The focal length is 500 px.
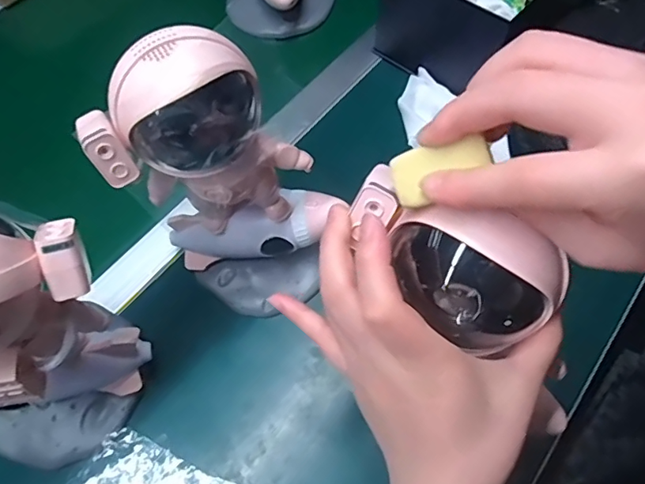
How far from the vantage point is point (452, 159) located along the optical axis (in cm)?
21.2

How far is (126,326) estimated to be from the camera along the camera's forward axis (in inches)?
16.65

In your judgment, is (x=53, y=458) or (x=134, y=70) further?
(x=53, y=458)

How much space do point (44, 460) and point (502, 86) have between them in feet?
1.297

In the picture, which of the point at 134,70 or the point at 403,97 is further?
the point at 403,97

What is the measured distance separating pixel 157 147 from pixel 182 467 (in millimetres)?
239

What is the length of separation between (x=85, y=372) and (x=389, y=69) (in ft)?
1.427

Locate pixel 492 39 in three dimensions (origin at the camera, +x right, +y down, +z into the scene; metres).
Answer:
(0.159, -0.189, 0.471)

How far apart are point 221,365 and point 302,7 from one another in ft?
1.413

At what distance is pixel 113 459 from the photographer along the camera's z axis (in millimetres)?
375

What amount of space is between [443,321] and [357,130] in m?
0.346

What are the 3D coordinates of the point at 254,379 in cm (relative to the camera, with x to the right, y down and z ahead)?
(-5.6, 11.3, 41.5)

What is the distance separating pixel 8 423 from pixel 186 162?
251 millimetres

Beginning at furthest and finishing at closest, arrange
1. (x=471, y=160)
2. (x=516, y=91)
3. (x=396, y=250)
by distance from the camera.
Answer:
1. (x=396, y=250)
2. (x=471, y=160)
3. (x=516, y=91)

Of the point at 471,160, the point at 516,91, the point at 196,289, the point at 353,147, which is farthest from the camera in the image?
the point at 353,147

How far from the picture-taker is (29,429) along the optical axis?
14.77 inches

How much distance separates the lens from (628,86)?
165mm

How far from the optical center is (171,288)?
437 mm

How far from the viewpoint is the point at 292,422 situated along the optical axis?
39.3cm

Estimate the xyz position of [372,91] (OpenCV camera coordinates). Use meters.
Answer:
(0.056, -0.168, 0.561)

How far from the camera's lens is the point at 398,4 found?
1.671ft

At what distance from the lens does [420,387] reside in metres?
0.215

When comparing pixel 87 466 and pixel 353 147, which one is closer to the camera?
pixel 87 466
